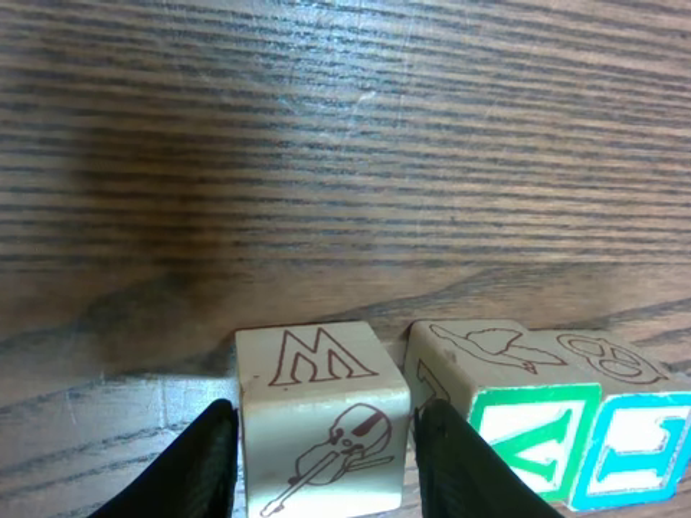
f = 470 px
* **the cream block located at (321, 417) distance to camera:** 80 mm
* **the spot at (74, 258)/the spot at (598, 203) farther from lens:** the spot at (598, 203)
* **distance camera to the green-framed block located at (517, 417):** 92 mm
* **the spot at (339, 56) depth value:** 92 mm
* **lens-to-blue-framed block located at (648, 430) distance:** 102 mm
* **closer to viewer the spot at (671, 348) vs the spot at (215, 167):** the spot at (215, 167)
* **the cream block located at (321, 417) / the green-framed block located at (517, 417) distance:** 39 mm
